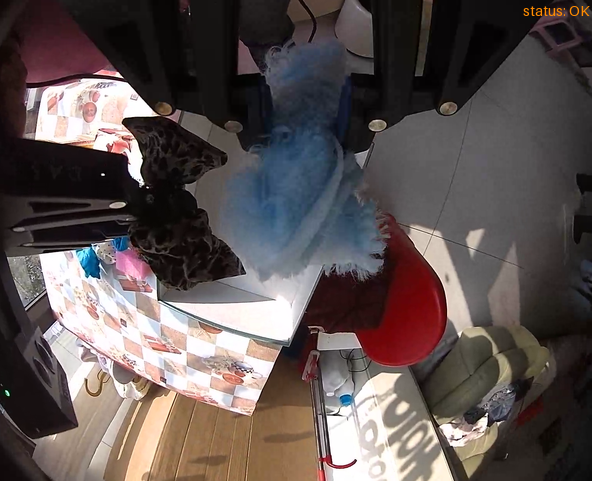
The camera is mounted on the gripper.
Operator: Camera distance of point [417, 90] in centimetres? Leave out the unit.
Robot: 5.9
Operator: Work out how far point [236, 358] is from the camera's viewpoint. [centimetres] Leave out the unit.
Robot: 46.8
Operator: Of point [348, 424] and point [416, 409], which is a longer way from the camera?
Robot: point [348, 424]
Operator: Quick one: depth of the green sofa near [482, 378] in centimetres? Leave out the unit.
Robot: 67.3
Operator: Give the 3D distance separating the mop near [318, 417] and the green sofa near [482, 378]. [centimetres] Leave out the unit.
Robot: 74.2
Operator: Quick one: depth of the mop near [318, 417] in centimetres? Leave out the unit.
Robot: 71.9
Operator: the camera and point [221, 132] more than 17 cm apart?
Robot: Yes.
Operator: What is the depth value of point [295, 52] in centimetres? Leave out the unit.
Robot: 9.0
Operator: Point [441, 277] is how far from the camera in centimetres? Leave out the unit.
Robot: 102.3
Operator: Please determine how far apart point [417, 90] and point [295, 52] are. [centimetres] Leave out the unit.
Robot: 6.7
